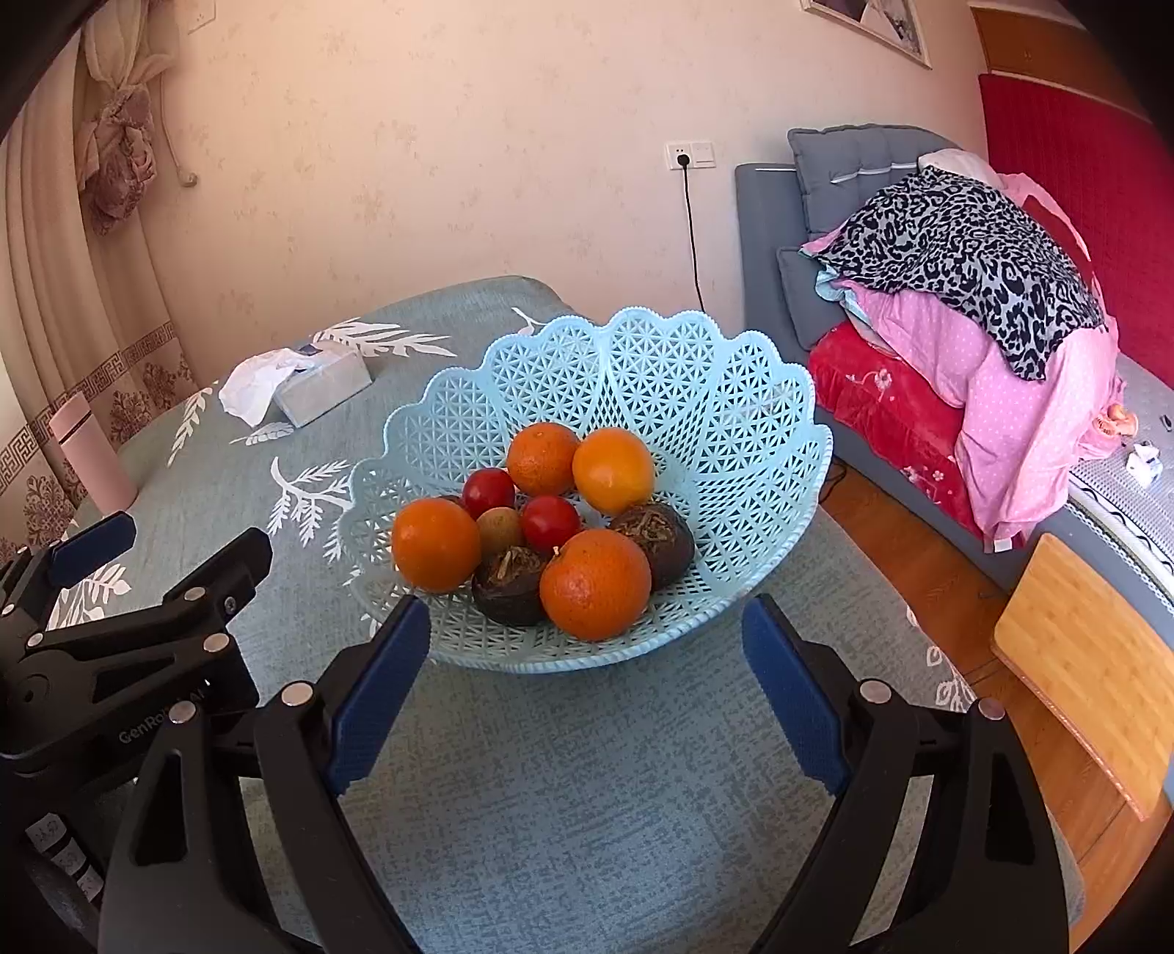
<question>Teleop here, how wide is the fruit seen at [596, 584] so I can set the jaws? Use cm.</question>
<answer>Best guess: 3.4cm.</answer>
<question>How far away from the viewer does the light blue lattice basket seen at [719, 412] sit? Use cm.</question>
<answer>The depth is 22.5cm.</answer>
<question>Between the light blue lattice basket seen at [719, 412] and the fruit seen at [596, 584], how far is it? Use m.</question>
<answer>Looks like 0.128m.</answer>
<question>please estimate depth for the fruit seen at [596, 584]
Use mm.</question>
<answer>141mm from the camera.</answer>
